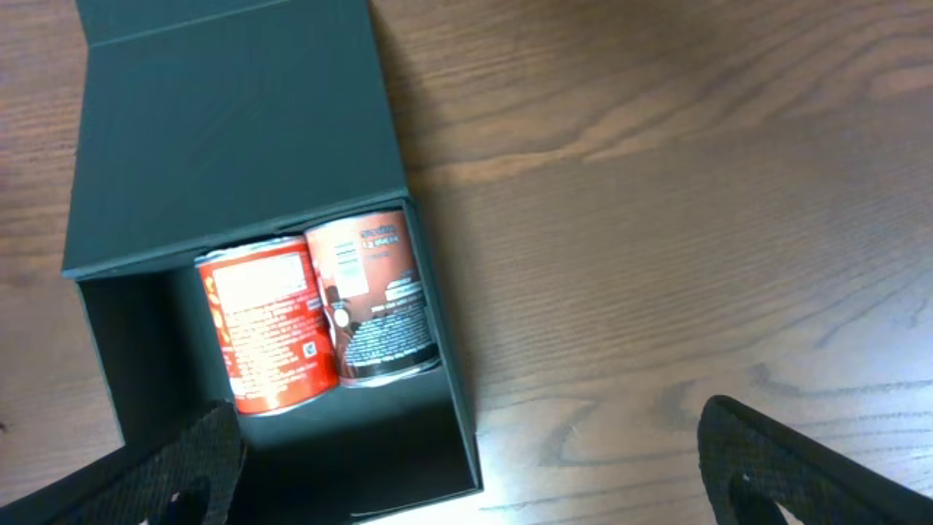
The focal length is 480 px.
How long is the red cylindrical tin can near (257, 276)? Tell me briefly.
3.9 in or so.

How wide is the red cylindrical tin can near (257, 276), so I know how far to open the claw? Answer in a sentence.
I'd say 2.4 in.

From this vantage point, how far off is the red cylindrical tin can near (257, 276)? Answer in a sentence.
The depth is 11.0 in.

